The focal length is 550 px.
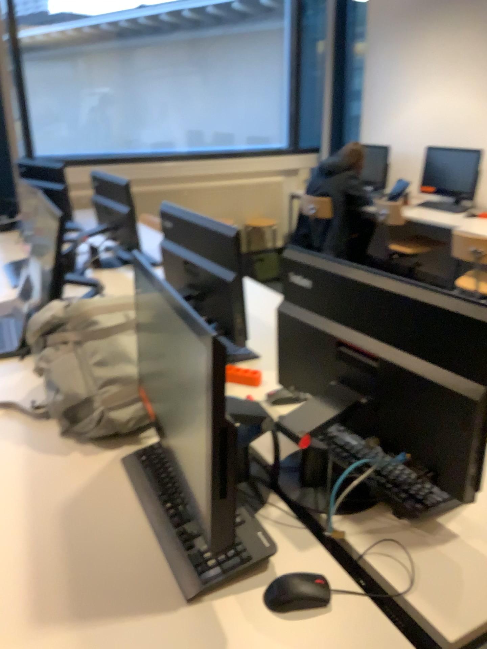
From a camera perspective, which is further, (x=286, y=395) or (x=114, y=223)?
(x=114, y=223)

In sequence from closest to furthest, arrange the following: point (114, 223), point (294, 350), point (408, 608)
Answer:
point (408, 608)
point (294, 350)
point (114, 223)

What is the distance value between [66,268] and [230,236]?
4.23 feet

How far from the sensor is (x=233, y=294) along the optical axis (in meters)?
1.70

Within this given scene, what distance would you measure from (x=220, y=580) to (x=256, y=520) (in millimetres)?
155

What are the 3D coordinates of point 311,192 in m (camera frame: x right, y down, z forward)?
(0.61, -1.10, 4.84)

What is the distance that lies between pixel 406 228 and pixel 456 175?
55 cm

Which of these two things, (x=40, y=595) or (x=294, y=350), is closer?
(x=40, y=595)

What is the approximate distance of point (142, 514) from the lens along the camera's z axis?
1.12m

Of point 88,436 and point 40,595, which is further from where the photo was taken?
point 88,436

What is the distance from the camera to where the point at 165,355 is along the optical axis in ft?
3.28

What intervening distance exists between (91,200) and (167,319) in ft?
7.06

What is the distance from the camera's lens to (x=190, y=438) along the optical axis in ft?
3.06

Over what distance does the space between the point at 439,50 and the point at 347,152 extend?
1064 millimetres

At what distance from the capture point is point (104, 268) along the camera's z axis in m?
2.81

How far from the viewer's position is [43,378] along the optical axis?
1474 mm

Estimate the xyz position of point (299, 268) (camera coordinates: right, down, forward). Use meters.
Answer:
(0.13, -0.11, 1.27)

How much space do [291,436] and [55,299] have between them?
4.24 ft

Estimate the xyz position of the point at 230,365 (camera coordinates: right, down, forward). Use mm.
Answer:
(-34, 140, 1603)

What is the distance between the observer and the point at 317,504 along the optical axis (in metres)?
1.12

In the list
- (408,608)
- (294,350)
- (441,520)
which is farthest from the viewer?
(294,350)

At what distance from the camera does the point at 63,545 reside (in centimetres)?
104

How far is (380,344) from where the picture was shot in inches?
43.7
